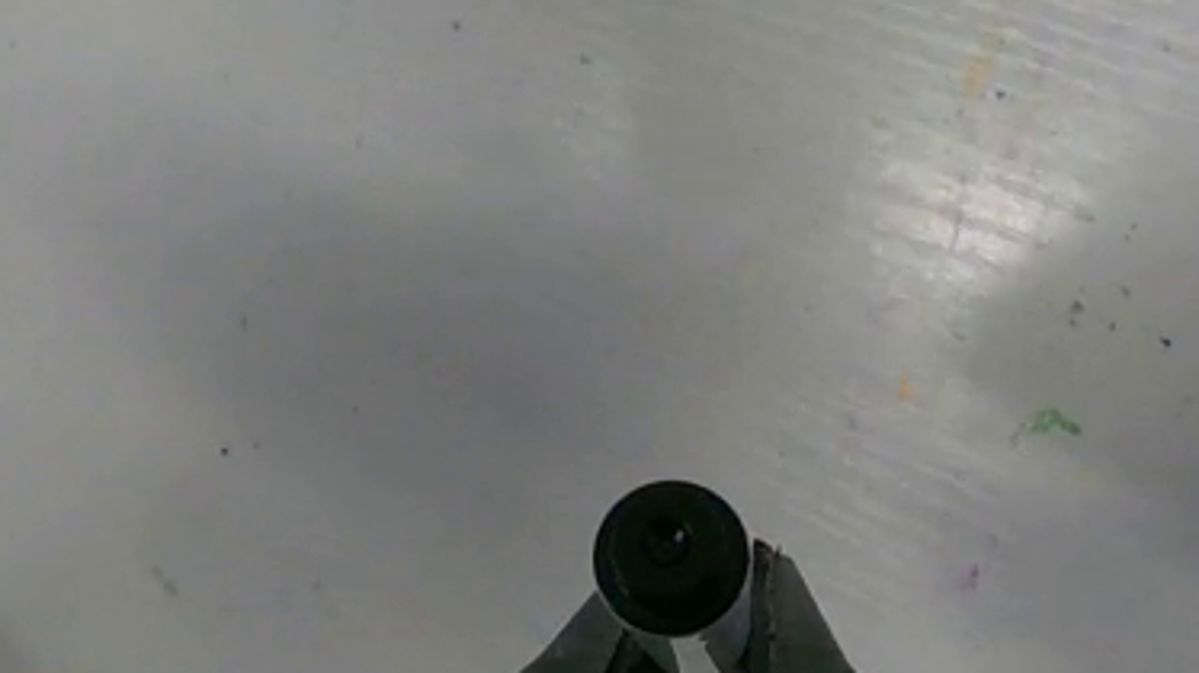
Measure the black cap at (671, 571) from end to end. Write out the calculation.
Actual size ≈ 1.4 cm
Opposite edges: (671, 482), (671, 636)
Size in pixels = 636 - 482 = 154 px
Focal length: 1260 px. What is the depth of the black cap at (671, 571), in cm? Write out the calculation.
Distance = focal length · actual size / size in pixels = 1260 · 1.4 / 154 = 11.5 cm
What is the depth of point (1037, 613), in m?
0.20
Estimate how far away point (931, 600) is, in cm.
20.5
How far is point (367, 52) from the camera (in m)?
0.22
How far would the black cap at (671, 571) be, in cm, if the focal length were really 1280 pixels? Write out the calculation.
Distance = focal length · actual size / size in pixels = 1280 · 1.4 / 154 = 11.6 cm
